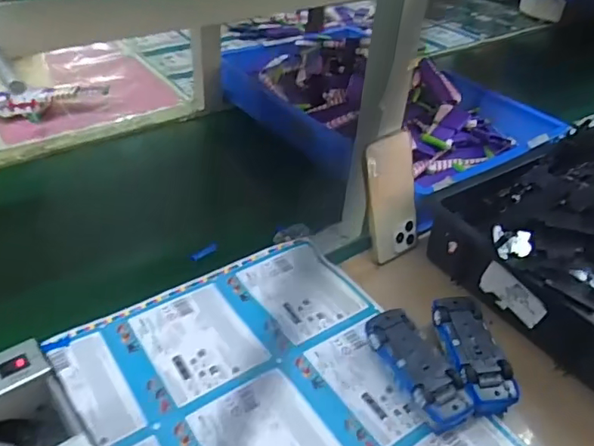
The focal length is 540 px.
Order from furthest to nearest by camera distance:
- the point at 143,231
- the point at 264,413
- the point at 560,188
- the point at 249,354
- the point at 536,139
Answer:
the point at 143,231 → the point at 536,139 → the point at 560,188 → the point at 249,354 → the point at 264,413

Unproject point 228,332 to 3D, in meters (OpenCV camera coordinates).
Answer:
(-0.077, 0.123, 0.605)

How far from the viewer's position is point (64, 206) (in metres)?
0.93

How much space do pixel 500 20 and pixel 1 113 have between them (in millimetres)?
1486

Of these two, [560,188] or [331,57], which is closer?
[560,188]

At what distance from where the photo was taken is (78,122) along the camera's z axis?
0.96 metres

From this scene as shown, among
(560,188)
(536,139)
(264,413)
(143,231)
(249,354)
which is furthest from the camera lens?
(143,231)

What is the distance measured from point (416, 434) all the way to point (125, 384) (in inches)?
11.65

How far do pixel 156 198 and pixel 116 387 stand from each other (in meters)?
0.52

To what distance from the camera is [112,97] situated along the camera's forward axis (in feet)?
3.33

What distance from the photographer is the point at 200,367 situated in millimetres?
571

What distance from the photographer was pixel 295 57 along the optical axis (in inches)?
43.21

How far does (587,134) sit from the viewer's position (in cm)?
81.6

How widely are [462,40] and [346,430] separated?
4.244ft

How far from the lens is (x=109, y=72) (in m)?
1.17

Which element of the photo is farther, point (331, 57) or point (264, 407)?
point (331, 57)

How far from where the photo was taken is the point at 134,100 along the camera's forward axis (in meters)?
1.03

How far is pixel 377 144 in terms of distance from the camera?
0.66m

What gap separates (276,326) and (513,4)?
1.70 meters

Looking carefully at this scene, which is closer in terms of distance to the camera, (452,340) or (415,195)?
(452,340)

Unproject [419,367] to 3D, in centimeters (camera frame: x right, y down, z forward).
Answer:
(12.2, 14.4, 53.9)

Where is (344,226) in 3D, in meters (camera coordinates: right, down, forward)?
(0.067, 0.005, 0.766)

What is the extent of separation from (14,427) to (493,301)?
0.51 meters
